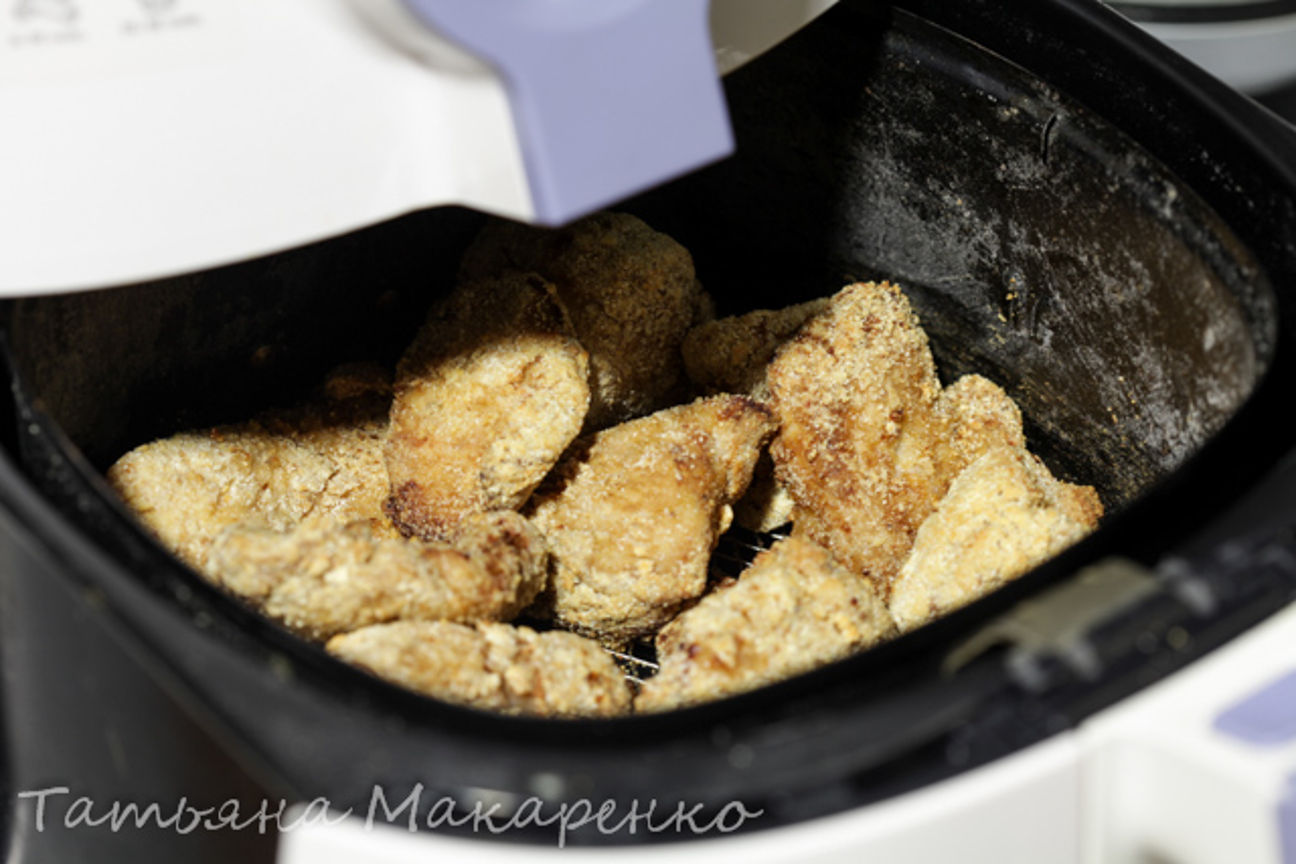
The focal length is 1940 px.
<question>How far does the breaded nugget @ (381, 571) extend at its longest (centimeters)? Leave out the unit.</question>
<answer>6.3</answer>
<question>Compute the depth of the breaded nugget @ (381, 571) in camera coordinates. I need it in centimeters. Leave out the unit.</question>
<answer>36.7</answer>
